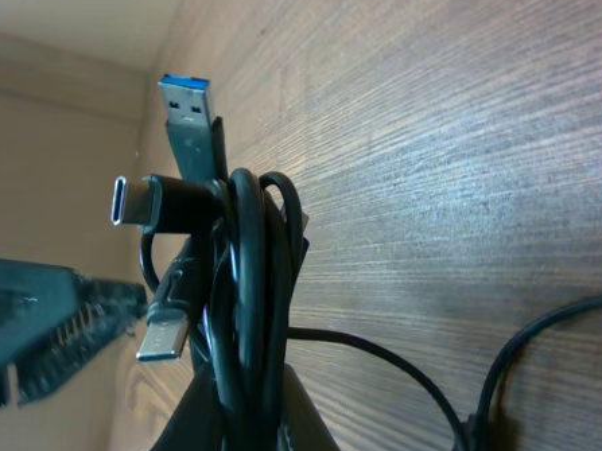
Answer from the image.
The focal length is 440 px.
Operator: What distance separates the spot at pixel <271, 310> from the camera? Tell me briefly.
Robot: About 3 inches.
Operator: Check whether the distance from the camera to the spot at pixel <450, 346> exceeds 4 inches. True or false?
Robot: True
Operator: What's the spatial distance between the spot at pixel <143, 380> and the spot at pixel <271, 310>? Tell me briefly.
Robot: The distance is about 24 inches.
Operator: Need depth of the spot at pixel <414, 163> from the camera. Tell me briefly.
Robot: That's 8 inches.
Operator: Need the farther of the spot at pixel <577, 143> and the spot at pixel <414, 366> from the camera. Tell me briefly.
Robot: It would be the spot at pixel <414, 366>.
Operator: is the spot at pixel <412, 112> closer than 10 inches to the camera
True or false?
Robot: True
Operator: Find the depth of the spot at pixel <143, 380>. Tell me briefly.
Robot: About 24 inches from the camera.
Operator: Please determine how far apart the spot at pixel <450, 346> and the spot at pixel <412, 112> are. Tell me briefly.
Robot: Roughly 4 inches.
